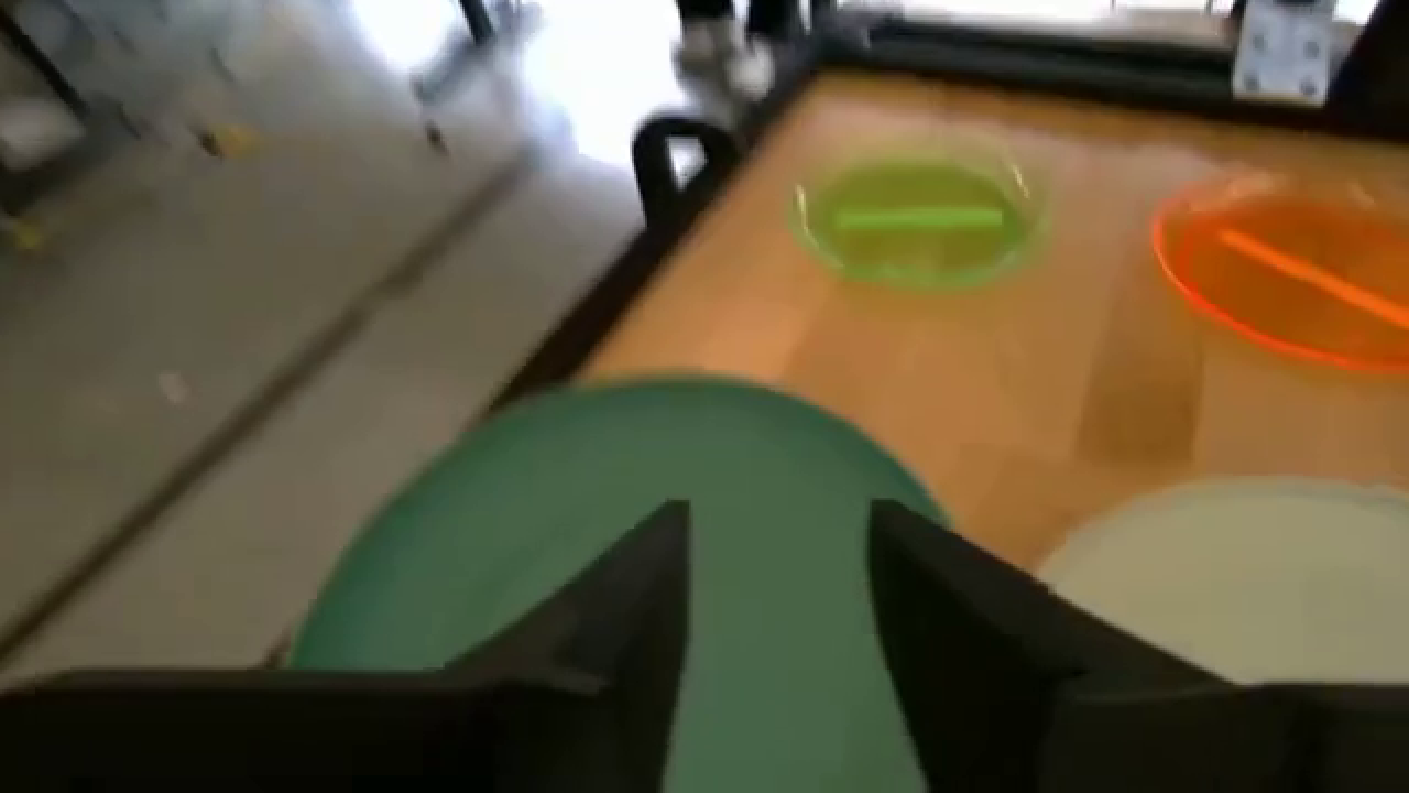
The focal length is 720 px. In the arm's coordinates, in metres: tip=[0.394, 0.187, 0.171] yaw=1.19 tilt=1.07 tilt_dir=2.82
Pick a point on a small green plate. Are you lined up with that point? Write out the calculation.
Small green plate: at (916, 221)
Spot straight below the gripper: below the picture
Offset right in the picture ≈ 0.096 m
Offset up in the picture ≈ 0.304 m
Picture right, in the arm's axes = (cos(yaw), sin(yaw)) = (cos(1.19), sin(1.19)) = (0.372, 0.928)
Picture up, in the arm's axes = (-sin(yaw), cos(yaw)) = (-0.928, 0.372)
Move = offset right × picture right + offset up × picture up = 0.096 × (0.372, 0.928) + 0.304 × (-0.928, 0.372) = (-0.246, 0.202) m
Goal = tip + move = (0.394, 0.187) + (-0.246, 0.202) = (0.148, 0.389) m
Length of the move = √((-0.246)² + 0.202²) = 0.318 m
Lined up (within 0.02 m)? 0.318 ≥ 0.02, so no
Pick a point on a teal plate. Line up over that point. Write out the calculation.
Teal plate: at (551, 481)
Spot straight below the gripper: below the picture
Offset right in the picture ≈ -0.100 m
Offset up in the picture ≈ 0.131 m
Picture right, in the arm's axes = (cos(yaw), sin(yaw)) = (cos(1.19), sin(1.19)) = (0.372, 0.928)
Picture up, in the arm's axes = (-sin(yaw), cos(yaw)) = (-0.928, 0.372)
Move = offset right × picture right + offset up × picture up = -0.100 × (0.372, 0.928) + 0.131 × (-0.928, 0.372) = (-0.159, -0.044) m
Goal = tip + move = (0.394, 0.187) + (-0.159, -0.044) = (0.235, 0.143) m
Length of the move = √((-0.159)² + (-0.044)²) = 0.165 m
Lined up before moving (within 0.02 m)? 0.165 ≥ 0.02, so no
